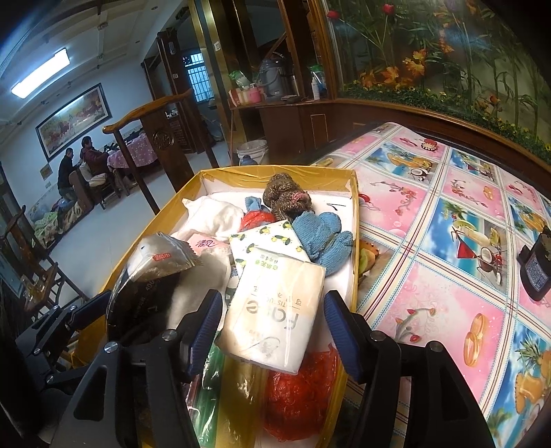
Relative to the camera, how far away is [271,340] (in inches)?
3.85

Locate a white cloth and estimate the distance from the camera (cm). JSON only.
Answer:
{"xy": [214, 213], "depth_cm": 23.1}

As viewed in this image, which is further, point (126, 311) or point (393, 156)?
point (393, 156)

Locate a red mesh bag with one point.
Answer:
[296,393]

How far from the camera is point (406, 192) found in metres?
0.260

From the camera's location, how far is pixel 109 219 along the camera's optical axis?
7.786 ft

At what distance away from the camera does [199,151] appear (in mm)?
3280

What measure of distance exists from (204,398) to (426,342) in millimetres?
167

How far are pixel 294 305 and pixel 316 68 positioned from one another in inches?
63.79

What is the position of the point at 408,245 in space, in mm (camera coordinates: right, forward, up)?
(149, 196, -8)

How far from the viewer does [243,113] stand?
1786mm

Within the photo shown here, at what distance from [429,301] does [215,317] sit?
0.582 ft

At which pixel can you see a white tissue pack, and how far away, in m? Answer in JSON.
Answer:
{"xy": [276, 310], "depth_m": 0.107}

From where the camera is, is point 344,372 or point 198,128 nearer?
point 344,372

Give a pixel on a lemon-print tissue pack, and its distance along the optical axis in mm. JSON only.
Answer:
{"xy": [265, 241], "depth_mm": 164}

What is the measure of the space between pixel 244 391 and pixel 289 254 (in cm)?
9.7

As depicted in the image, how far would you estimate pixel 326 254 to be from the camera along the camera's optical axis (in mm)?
172

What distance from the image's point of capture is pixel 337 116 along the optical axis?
120.3 cm

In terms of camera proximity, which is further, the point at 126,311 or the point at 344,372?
the point at 126,311

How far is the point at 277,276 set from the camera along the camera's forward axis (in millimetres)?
119

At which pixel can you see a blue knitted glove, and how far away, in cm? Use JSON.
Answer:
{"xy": [324, 237], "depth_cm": 17.0}

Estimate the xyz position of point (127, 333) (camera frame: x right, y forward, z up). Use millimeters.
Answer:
(-99, 109, -65)
